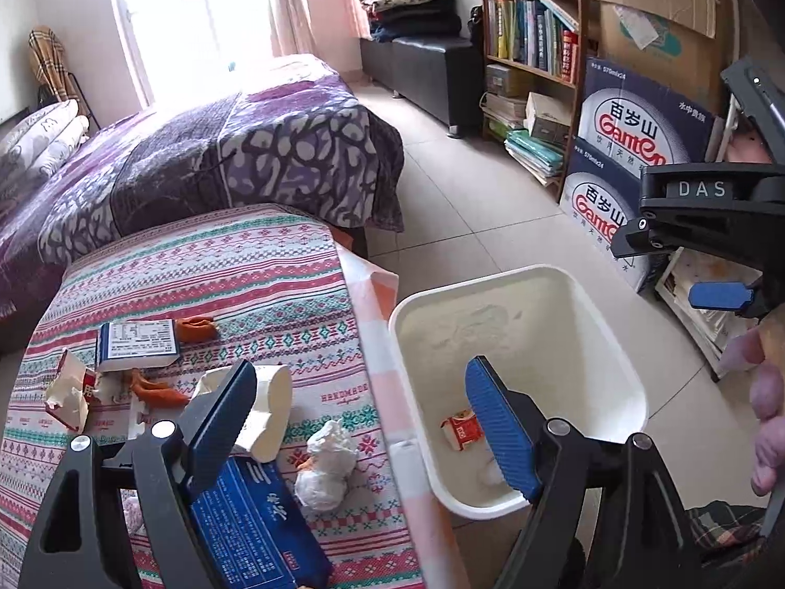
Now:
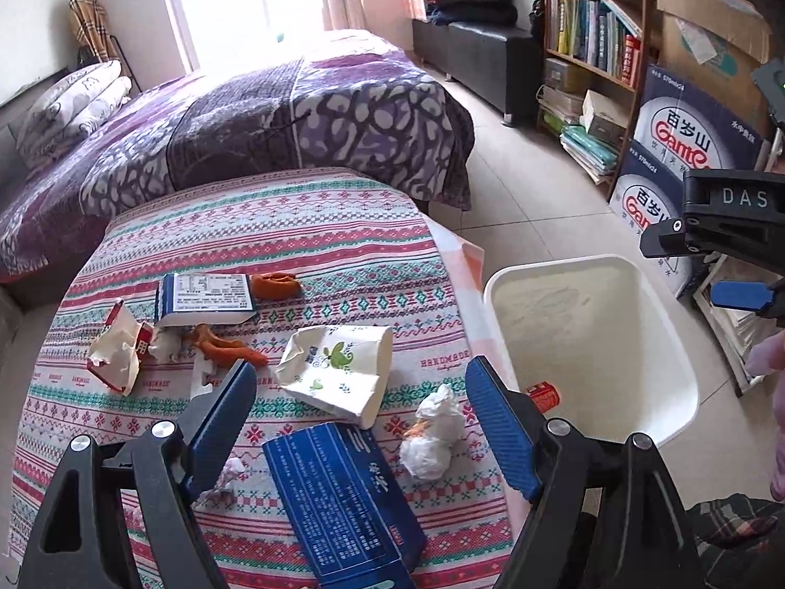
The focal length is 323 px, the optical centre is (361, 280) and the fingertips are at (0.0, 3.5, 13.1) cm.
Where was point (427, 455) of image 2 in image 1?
[316, 488]
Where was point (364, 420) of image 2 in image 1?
[256, 456]
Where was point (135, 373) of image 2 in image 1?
[85, 414]
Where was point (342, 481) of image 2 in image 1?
[240, 509]
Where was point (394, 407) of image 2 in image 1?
[296, 441]
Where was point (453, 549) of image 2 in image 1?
[358, 576]
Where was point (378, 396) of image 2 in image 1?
[276, 431]
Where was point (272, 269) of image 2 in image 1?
[195, 313]
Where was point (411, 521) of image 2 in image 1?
[316, 548]
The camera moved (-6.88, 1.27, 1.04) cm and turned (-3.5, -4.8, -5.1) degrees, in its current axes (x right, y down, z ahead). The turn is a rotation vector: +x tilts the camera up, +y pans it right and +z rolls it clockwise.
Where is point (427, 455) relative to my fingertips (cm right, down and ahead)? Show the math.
Match in image 1: (316, 488)
Lens distortion: too large to triangulate
Depth by eye ≈ 18.2 cm
Right of the camera ≈ 4.2 cm
Down from the camera ≈ 11.2 cm
From the fingertips = (right, down, depth) − fingertips = (4.2, 11.2, 18.2) − (0.0, 3.5, 13.1) = (4.2, 7.7, 5.1) cm
Between the fingers? no
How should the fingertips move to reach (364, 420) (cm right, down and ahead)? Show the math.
Match in image 1: (256, 456)
Lens distortion: too large to triangulate
Depth by eye ≈ 19.8 cm
Right of the camera ≈ 0.2 cm
Down from the camera ≈ 9.2 cm
From the fingertips = (right, down, depth) − fingertips = (0.2, 9.2, 19.8) − (0.0, 3.5, 13.1) = (0.2, 5.7, 6.7) cm
Between the fingers? no
